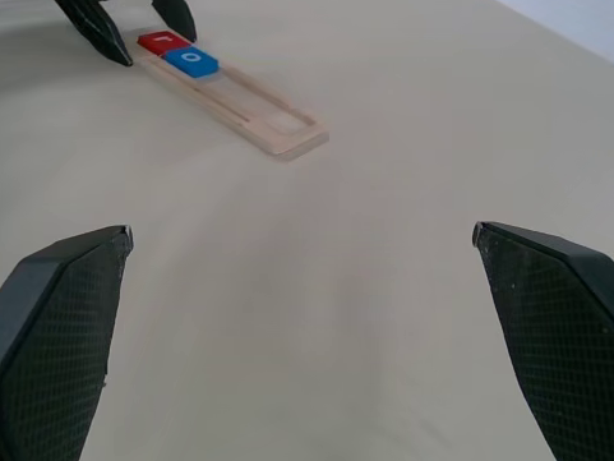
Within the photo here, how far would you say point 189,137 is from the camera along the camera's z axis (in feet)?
1.07

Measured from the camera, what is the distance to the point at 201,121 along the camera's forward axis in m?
0.34

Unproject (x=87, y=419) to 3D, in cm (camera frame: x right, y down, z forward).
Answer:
(-3.5, 3.0, 7.9)

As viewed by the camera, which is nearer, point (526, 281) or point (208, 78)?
point (526, 281)

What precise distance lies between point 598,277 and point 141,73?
1.234 feet

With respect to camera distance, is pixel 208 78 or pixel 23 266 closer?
pixel 23 266

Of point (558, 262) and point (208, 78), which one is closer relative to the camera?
point (558, 262)

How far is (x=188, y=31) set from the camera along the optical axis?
16.44 inches

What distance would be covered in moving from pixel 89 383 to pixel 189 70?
33.6 centimetres

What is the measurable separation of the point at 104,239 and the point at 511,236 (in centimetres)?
7.4

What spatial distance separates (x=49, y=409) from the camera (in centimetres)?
6.5

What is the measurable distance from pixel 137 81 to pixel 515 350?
1.157ft

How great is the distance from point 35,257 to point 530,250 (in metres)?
0.08

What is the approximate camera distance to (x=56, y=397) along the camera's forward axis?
0.07 m

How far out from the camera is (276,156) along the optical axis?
0.33m

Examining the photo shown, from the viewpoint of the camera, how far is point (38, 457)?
0.207 ft

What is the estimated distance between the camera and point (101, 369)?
0.09 meters

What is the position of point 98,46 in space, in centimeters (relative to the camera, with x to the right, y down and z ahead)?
(-16.1, -14.2, 37.5)

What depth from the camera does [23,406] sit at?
0.06 meters

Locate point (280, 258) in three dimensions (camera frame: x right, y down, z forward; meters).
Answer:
(-0.013, 0.014, 0.251)
